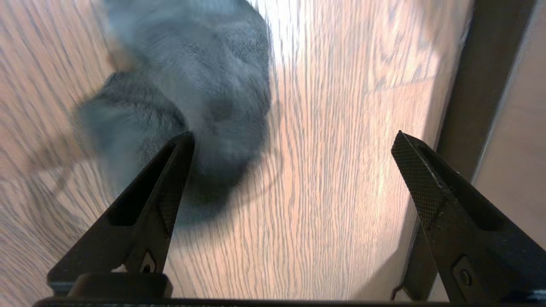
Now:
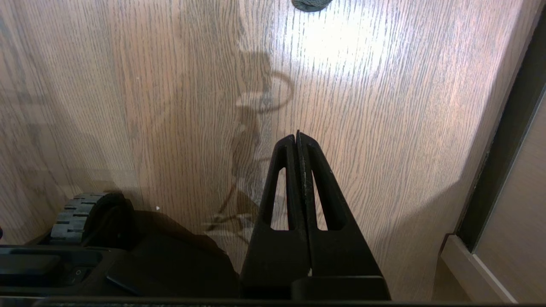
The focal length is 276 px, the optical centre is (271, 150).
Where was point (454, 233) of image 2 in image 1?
[400, 286]
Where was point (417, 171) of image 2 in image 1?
[357, 260]
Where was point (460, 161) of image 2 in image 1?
[397, 235]
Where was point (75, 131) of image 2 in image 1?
out of view
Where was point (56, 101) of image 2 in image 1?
out of view
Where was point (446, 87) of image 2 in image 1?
[372, 183]
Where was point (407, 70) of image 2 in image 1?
[326, 185]
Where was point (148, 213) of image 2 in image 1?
out of view
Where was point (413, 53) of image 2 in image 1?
[330, 166]
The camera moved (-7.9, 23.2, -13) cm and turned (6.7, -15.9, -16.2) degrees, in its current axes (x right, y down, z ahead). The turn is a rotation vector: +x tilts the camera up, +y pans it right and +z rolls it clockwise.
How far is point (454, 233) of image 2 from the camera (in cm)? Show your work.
Match in image 1: (400, 286)
Lens distortion: too large to triangulate
Depth by eye ≈ 54.6 cm
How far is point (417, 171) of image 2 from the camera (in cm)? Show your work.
Match in image 1: (357, 260)
Lens distortion: small
Without the rotation = (357, 260) rotated by (-6.7, 15.9, 16.2) degrees = (411, 352)
Disparity in y = 352 − 171 = 181 px
Pixels from centre = 352 − 150 = 202 px
Depth = (focal length × move down − pixels from centre × move ahead) / disparity = (276 × 23.2 − 202 × (-13)) / 181 = (6403.2 − (-2626)) / 181 = 9029.2 / 181 = 49.9 cm
